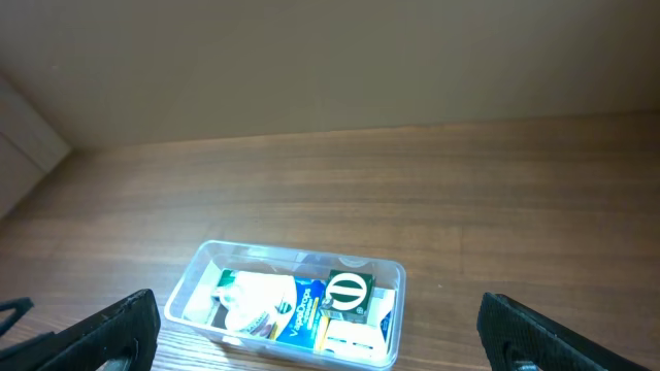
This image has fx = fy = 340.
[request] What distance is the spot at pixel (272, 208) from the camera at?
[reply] Somewhere near 27.1 in.
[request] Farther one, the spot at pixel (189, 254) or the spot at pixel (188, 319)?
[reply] Farther: the spot at pixel (189, 254)
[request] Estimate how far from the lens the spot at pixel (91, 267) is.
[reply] I'd say 26.5 in.
